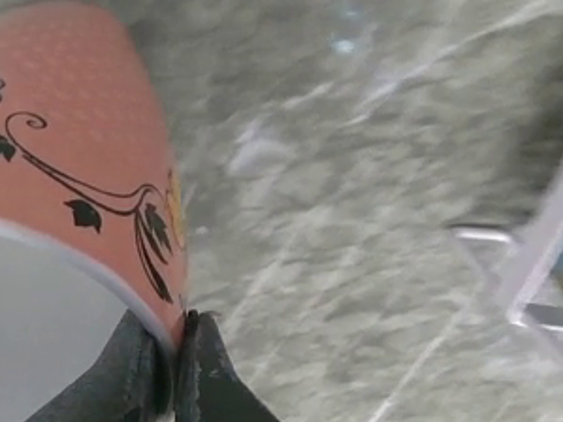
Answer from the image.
Point (298, 17) is at a depth of 244 mm.
The distance from the camera to point (464, 68) is 278 mm.
As for point (21, 230) and point (31, 264), the farther away is point (31, 264).
Looking through the camera, point (362, 4) is about 249 mm away.
Going straight from point (31, 264) to point (21, 230) covers 67 mm.
The distance from the camera to point (255, 308) comes out to 302 mm.
